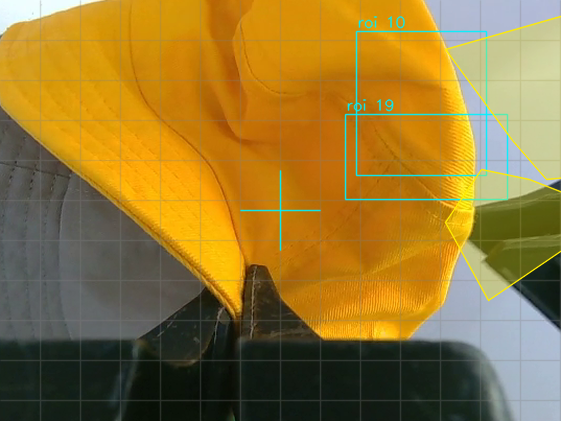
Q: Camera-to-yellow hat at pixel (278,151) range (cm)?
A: Estimated at 17.0 centimetres.
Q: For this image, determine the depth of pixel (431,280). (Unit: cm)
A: About 16.7 centimetres from the camera.
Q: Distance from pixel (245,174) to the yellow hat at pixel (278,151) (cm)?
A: Roughly 1.7 centimetres.
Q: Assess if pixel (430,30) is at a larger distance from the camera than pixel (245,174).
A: nope
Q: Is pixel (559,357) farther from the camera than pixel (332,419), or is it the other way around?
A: That's pixel (559,357).
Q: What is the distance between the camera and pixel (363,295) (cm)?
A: Depth: 16.5 centimetres.
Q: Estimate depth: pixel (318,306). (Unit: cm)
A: Somewhere near 16.2 centimetres.
